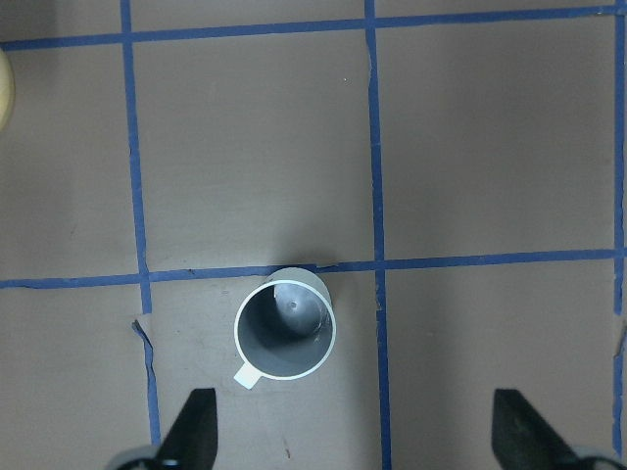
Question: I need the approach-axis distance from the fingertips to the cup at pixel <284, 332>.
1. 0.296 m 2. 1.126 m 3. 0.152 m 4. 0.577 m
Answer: 1

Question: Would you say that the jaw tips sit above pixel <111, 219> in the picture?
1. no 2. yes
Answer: 1

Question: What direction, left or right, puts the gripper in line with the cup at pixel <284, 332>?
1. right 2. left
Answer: 2

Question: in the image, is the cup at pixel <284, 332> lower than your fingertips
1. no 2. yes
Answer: 1

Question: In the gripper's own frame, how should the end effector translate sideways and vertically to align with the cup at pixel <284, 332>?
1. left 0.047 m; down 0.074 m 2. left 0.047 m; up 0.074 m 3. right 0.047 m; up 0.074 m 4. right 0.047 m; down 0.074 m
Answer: 1

